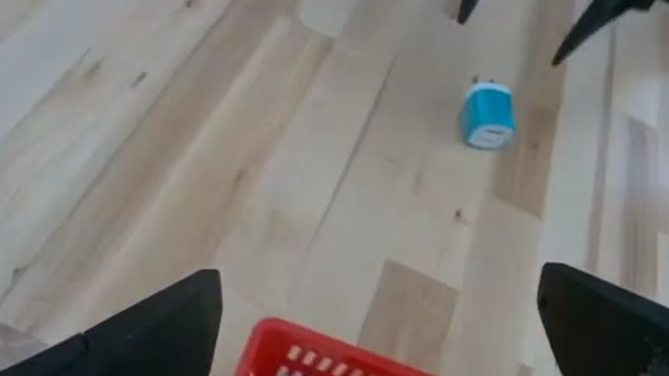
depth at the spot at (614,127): 40.0cm.
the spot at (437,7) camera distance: 42.3cm.
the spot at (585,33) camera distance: 30.6cm.
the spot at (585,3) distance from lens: 48.0cm.
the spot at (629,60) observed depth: 45.1cm.
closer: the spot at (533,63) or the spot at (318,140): The spot at (318,140).
